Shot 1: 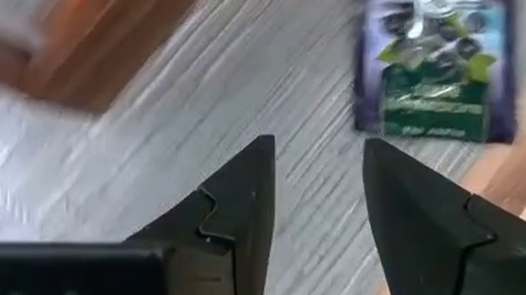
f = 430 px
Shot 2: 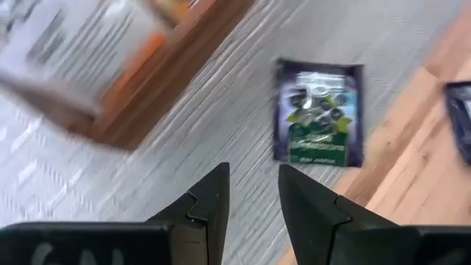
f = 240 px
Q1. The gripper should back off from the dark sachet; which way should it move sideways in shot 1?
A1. left

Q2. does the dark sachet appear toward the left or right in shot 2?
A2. right

